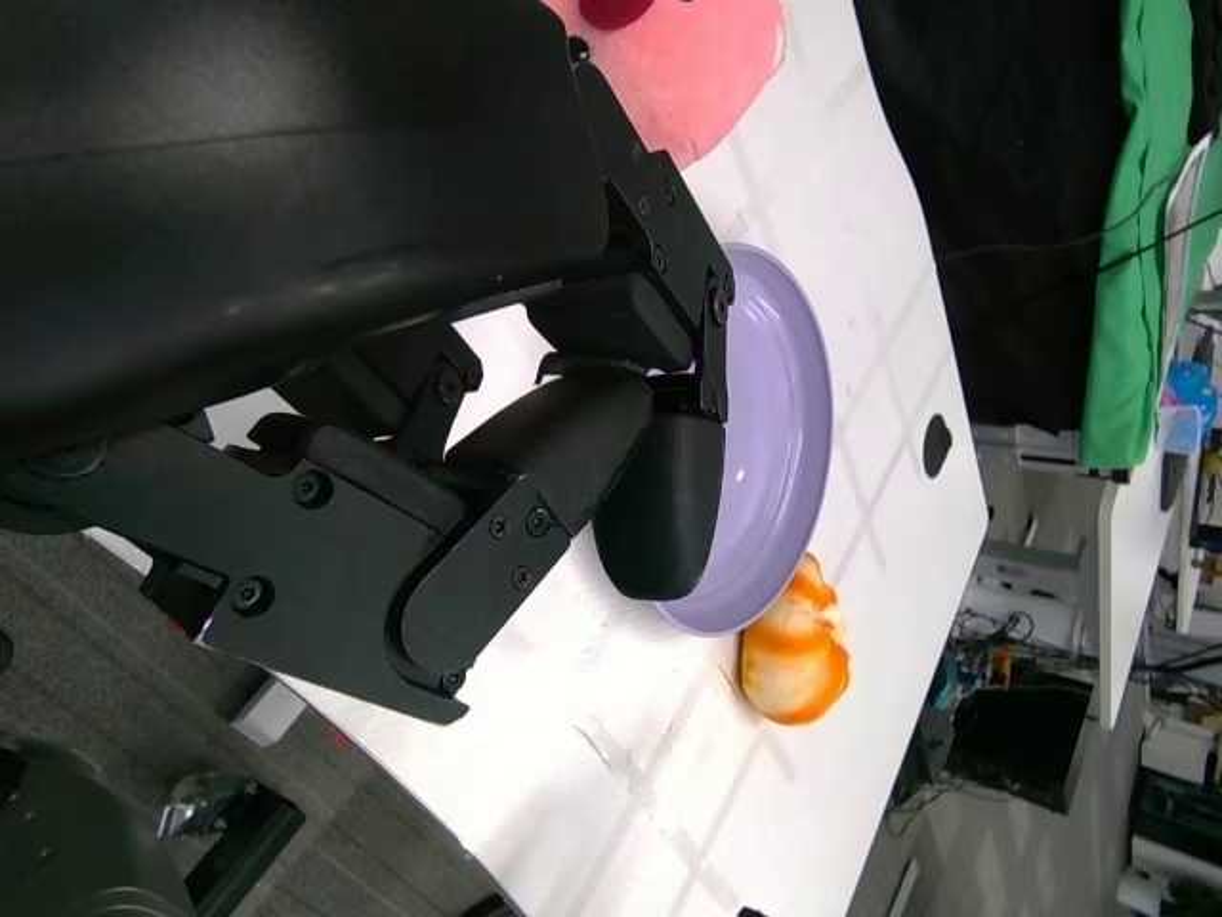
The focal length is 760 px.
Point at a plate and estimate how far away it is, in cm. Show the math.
Position in the image: (778, 373)
Opposite edges: (724, 634), (793, 277)
Size in pixels = sqrt((793 - 724)^2 + (634 - 277)^2) = 364 px
Real size: about 20.2 cm
Depth = focal length * real size / size in pixels = 760 * 20.2 / 364 = 42.2 cm
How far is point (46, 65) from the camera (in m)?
0.051
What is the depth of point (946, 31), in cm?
76.2
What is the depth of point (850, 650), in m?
0.604
